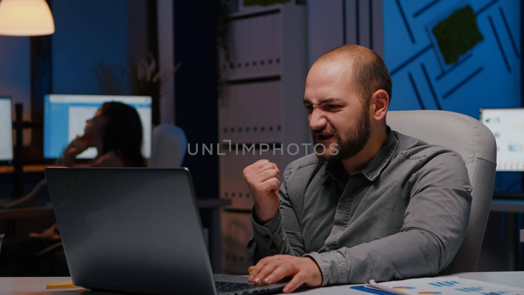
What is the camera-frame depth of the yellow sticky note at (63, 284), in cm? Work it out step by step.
Edges: (46, 287), (82, 287)
Physical span parallel to the image plane ≈ 8.1 cm
Span in pixels = 82 - 46 = 36 px
Focal length ≈ 1170 px
Depth = focal length × physical span / span in pixels = 1170 × 8.1 / 36 = 263.2 cm
